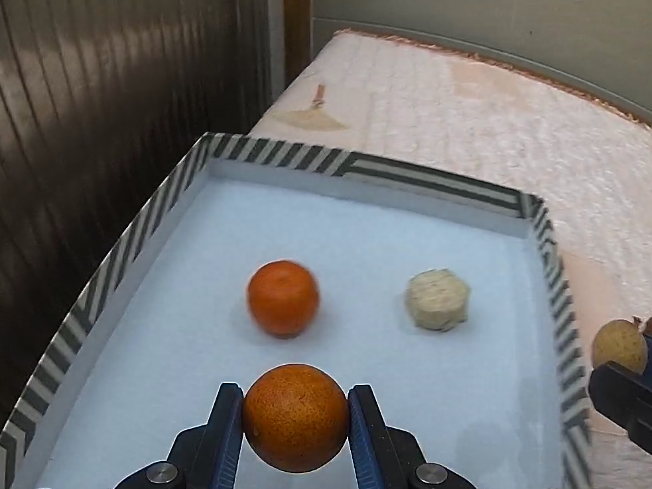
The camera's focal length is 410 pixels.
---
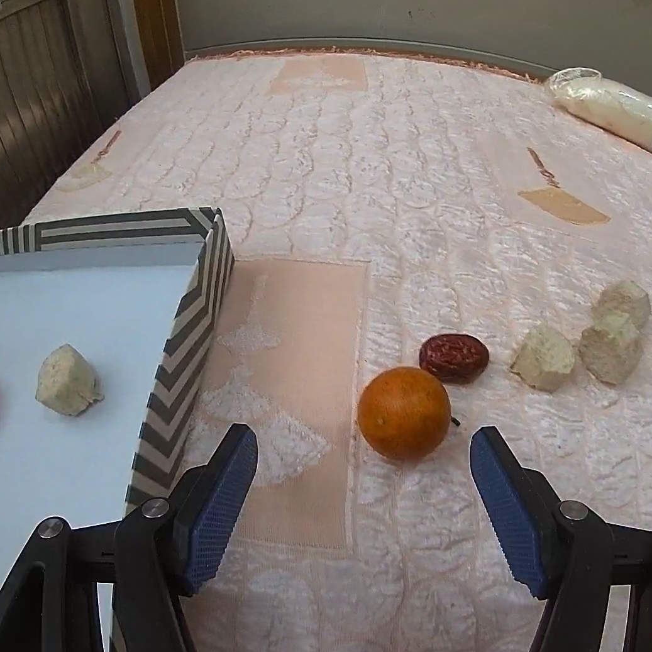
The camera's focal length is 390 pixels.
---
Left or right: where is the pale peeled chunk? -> left
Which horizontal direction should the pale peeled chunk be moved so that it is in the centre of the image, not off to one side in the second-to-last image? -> left
